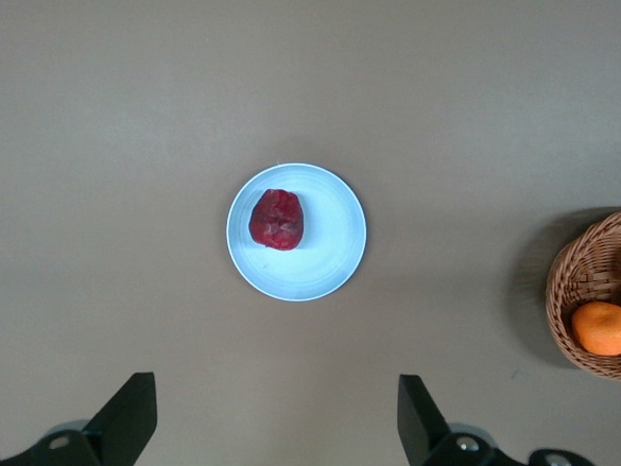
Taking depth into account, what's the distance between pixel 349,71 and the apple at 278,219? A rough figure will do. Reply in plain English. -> Approximately 23 cm.
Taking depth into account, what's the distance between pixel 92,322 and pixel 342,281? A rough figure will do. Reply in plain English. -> Approximately 40 cm.
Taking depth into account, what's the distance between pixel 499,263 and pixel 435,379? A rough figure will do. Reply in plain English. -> Approximately 20 cm.
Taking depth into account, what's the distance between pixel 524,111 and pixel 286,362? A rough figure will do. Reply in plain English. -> Approximately 51 cm.
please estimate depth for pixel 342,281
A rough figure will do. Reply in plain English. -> Estimated at 59 cm.
